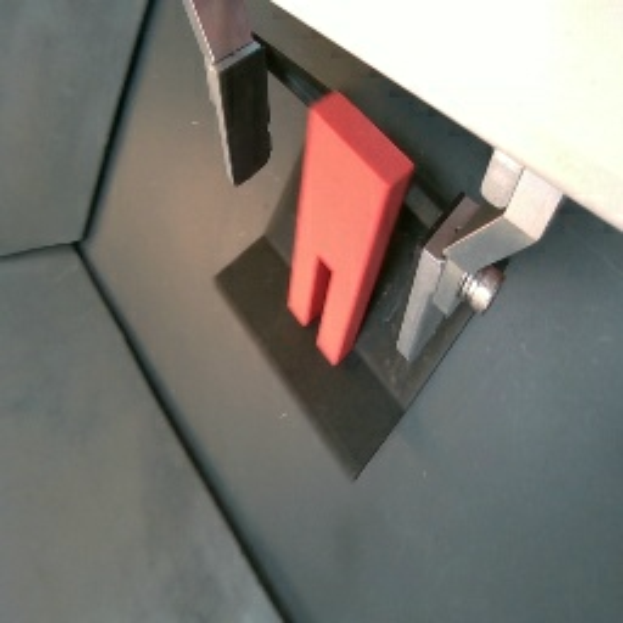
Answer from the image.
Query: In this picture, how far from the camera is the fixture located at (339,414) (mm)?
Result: 202 millimetres
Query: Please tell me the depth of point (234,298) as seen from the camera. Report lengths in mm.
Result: 225 millimetres
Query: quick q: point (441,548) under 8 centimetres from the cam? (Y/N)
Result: N
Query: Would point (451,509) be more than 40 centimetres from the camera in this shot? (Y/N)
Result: N
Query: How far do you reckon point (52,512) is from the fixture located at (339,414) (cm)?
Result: 23.6 centimetres
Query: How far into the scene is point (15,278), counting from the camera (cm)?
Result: 35.6 centimetres
